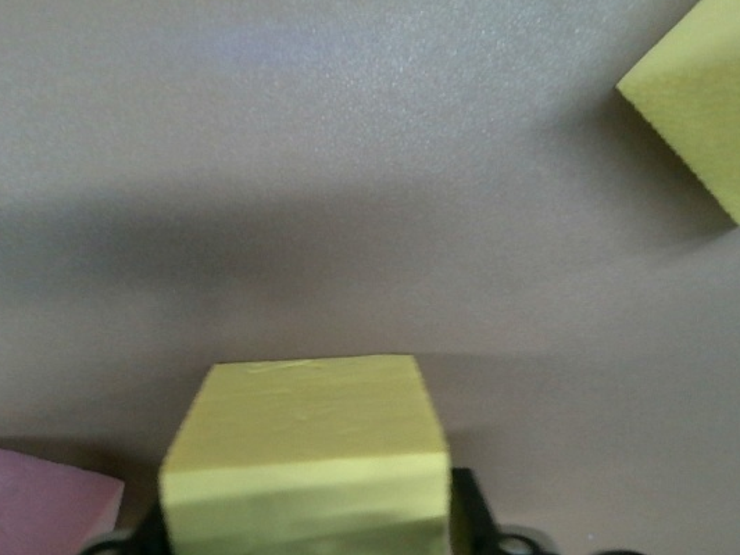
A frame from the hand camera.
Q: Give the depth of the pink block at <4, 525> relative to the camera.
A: Roughly 14.6 cm from the viewpoint.
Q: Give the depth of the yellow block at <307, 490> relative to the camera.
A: Roughly 11.2 cm from the viewpoint.
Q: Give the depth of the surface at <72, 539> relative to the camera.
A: Roughly 14.9 cm from the viewpoint.
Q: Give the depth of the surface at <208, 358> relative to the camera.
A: Roughly 16.7 cm from the viewpoint.
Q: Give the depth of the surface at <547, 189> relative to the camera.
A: Roughly 15.9 cm from the viewpoint.
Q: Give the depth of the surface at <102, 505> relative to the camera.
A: Roughly 16.4 cm from the viewpoint.
